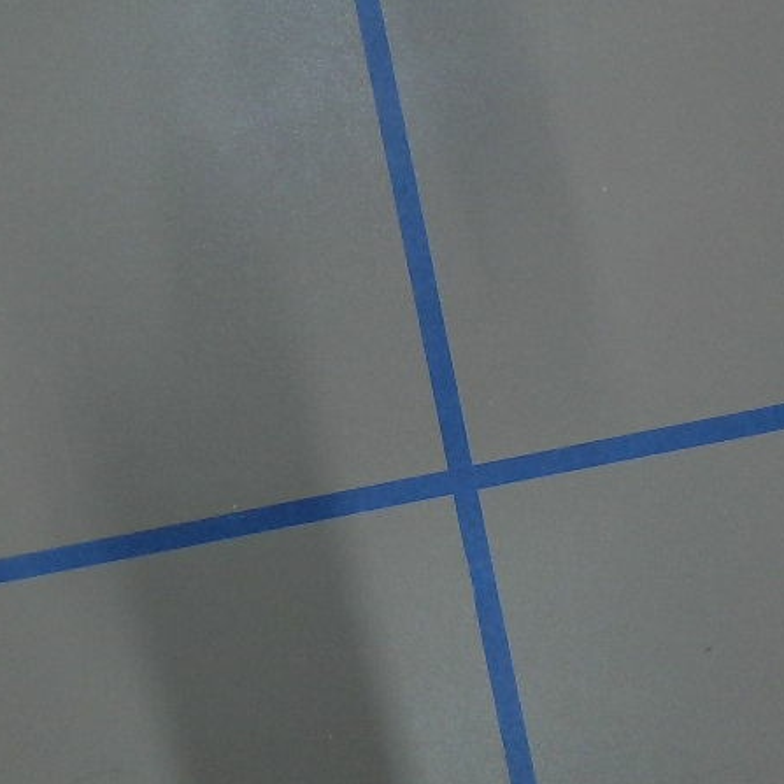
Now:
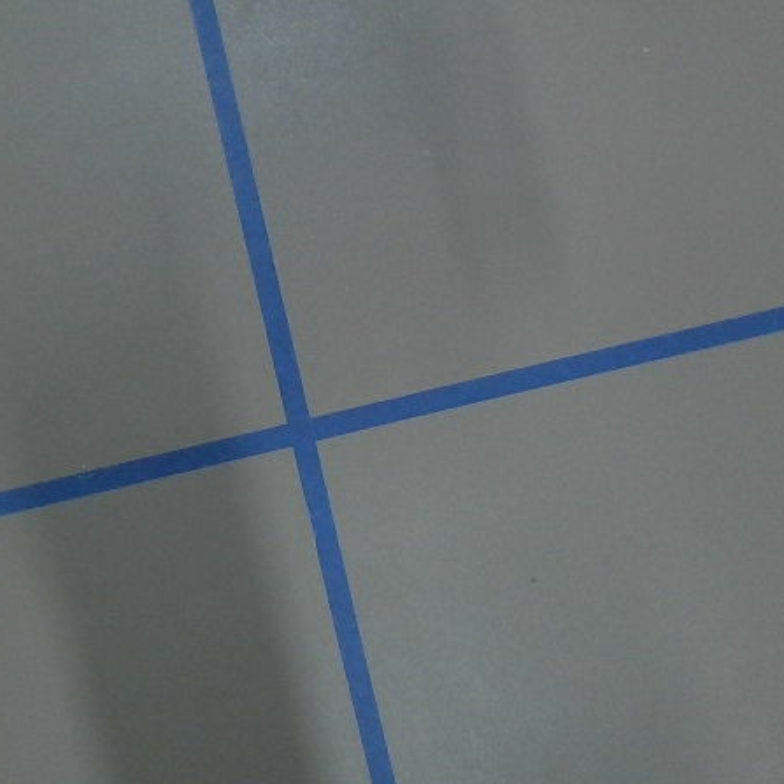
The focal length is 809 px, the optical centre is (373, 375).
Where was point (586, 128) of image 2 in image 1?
[779, 166]
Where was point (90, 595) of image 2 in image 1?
[235, 642]
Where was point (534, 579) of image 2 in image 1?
[710, 648]
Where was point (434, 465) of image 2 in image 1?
[604, 520]
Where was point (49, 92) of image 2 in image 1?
[213, 119]
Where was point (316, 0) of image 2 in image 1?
[493, 28]
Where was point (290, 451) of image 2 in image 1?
[450, 499]
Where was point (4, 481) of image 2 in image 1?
[151, 519]
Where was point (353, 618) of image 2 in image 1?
[512, 680]
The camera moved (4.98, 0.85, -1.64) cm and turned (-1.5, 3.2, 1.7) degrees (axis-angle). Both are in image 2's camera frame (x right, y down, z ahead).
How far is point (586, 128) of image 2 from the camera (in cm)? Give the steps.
Same point in image 1: (779, 166)
Lens distortion: small
With the camera's turn undone = (779, 166) rotated by (1.5, -3.2, -1.7) degrees = (720, 138)
Disparity in x = 720 - 586 = 134 px
Pixels from centre = 720 - 373 = 347 px
Depth = (focal length * move right - pixels from centre * move ahead) / disparity = (809 * 4.98 - 347 * (-1.64)) / 134 = (4028.82 - (-569.08)) / 134 = 4597.9 / 134 = 34.3 cm
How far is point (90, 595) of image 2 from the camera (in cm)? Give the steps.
Same point in image 1: (235, 642)
Lens distortion: small
With the camera's turn undone = (235, 642) rotated by (1.5, -3.2, -1.7) degrees = (197, 626)
Disparity in x = 197 - 90 = 107 px
Pixels from centre = 197 - 373 = -176 px
Depth = (focal length * move right - pixels from centre * move ahead) / disparity = (809 * 4.98 - (-176) * (-1.64)) / 107 = (4028.82 - 288.64) / 107 = 3740.18 / 107 = 35.0 cm
